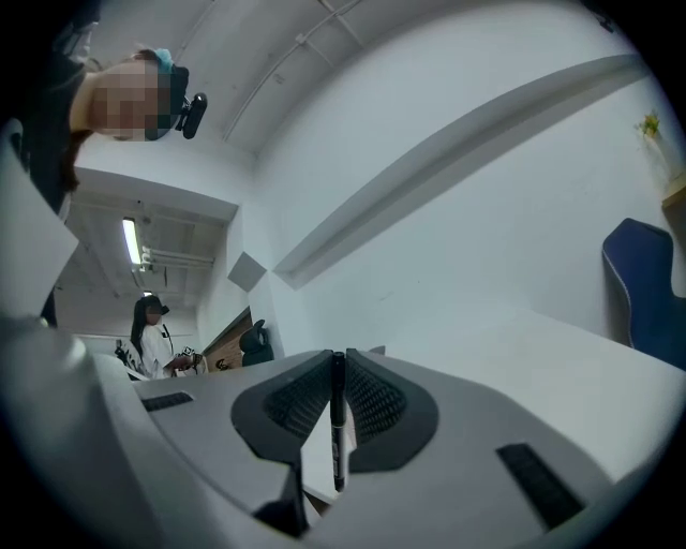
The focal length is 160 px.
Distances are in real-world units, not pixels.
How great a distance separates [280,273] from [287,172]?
80.2 centimetres

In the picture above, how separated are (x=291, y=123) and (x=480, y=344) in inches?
88.86

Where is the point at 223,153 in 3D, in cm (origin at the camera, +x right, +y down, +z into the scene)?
(-134.5, -132.8, 133.7)

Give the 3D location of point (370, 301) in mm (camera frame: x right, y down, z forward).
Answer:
(138, 152, 789)

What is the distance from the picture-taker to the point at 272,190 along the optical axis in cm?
123.8

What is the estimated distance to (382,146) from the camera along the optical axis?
2.057 ft

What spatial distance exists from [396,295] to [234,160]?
85.19 inches

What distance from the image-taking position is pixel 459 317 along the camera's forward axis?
54.2 centimetres

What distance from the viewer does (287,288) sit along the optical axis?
3.650 ft

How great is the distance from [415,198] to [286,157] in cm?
115.7

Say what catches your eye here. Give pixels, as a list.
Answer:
- marker [337,421]

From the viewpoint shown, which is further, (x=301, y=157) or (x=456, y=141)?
(x=301, y=157)

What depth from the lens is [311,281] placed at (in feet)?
3.493

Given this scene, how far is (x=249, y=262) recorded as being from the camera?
104.8cm

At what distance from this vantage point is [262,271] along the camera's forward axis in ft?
3.575

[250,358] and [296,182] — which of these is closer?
[250,358]

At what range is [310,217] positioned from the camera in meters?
0.873

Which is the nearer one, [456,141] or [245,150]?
[456,141]
